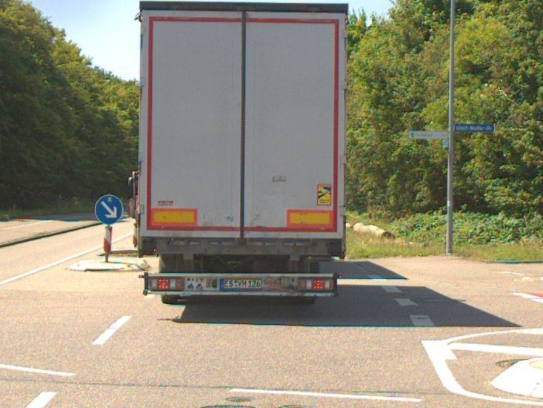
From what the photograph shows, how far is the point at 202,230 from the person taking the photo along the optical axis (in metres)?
14.1

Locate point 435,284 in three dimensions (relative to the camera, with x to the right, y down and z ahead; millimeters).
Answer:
(3028, 1406, 22064)

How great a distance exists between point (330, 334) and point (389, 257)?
688 inches

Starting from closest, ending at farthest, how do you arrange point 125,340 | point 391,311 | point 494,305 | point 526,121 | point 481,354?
1. point 481,354
2. point 125,340
3. point 391,311
4. point 494,305
5. point 526,121

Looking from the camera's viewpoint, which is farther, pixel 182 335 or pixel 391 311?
pixel 391 311

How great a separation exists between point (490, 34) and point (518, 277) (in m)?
19.5

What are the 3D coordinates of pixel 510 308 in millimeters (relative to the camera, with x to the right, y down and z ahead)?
(3337, 1394, 16754)

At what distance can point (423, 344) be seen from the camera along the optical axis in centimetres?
1228

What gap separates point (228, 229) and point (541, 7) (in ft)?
77.2

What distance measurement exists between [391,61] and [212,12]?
137 feet

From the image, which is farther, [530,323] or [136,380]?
[530,323]

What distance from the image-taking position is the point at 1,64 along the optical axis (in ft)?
232

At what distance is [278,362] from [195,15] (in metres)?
4.83

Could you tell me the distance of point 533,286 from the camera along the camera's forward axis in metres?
21.2

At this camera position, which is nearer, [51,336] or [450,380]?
[450,380]

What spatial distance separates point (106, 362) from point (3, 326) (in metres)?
3.49

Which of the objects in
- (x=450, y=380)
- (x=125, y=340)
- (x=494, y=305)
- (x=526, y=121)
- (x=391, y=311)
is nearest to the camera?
(x=450, y=380)

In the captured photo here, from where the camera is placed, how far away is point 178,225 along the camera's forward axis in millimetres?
14233

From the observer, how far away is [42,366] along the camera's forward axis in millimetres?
10767

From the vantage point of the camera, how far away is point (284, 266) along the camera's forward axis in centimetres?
1564

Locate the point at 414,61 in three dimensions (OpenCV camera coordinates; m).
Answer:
(6.30, -5.99, 52.71)

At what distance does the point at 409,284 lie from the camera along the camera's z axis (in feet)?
72.0

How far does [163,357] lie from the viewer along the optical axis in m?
11.4
